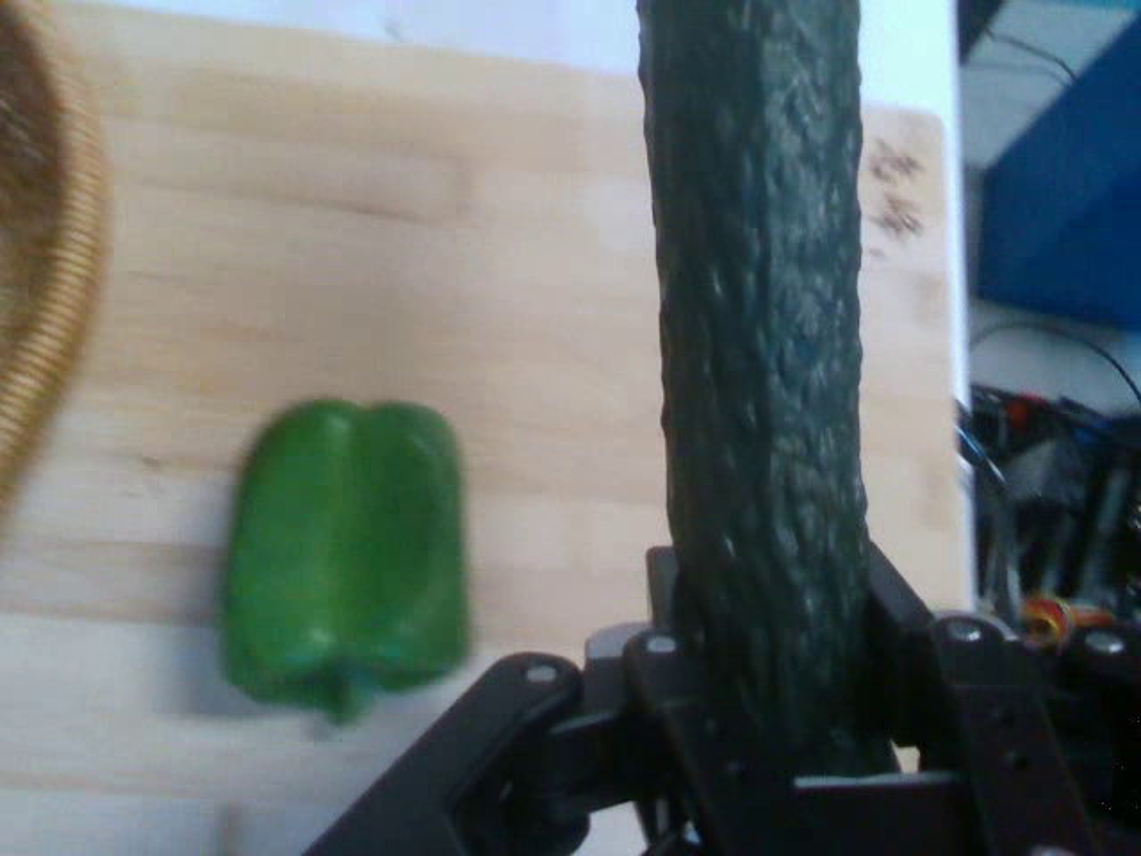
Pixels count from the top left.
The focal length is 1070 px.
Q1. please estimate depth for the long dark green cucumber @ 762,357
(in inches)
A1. 5.8 inches

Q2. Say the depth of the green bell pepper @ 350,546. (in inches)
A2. 10.8 inches

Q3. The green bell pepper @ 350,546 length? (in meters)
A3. 0.087 meters

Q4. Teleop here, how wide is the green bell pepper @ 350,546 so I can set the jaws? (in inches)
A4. 2.4 inches

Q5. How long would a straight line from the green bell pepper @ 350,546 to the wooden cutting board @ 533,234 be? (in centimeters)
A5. 14.6 centimeters

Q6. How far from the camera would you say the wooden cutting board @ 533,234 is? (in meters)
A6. 0.375 meters

